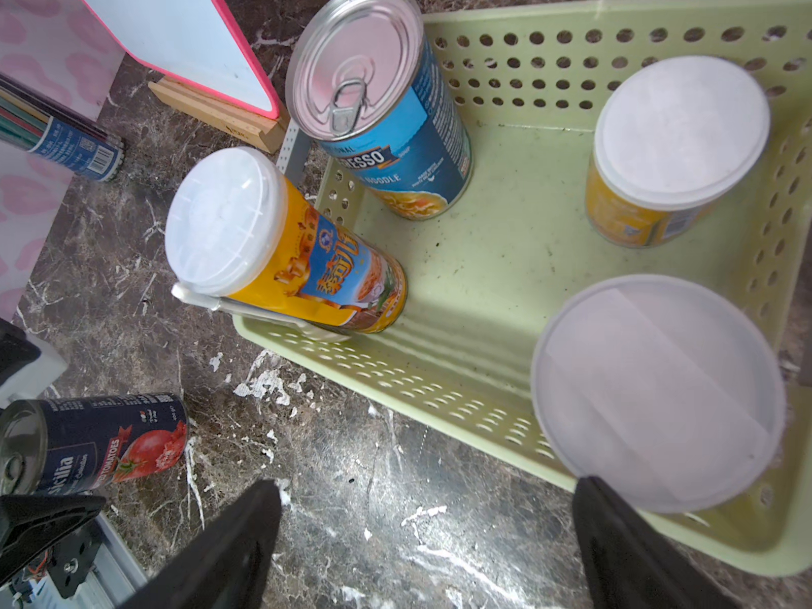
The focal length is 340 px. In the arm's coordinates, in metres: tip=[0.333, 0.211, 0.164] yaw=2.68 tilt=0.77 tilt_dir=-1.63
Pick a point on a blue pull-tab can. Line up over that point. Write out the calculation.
Blue pull-tab can: pixel (376, 105)
Where the gripper would land: (476, 457)
Offset right in the picture ≈ -0.040 m
Offset up in the picture ≈ 0.161 m
Picture right, in the arm's axes = (cos(yaw), sin(yaw)) = (cos(2.68), sin(2.68)) = (-0.895, 0.445)
Picture up, in the arm's axes = (-sin(yaw), cos(yaw)) = (-0.445, -0.895)
Move = offset right × picture right + offset up × picture up = -0.040 × (-0.895, 0.445) + 0.161 × (-0.445, -0.895) = (-0.036, -0.162) m
New position = tip + move = (0.333, 0.211) + (-0.036, -0.162) = (0.297, 0.049) m
Distance to move = √((-0.036)² + (-0.162)²) = 0.166 m
Already lined up (within 0.02 m)? 0.166 ≥ 0.02, so no
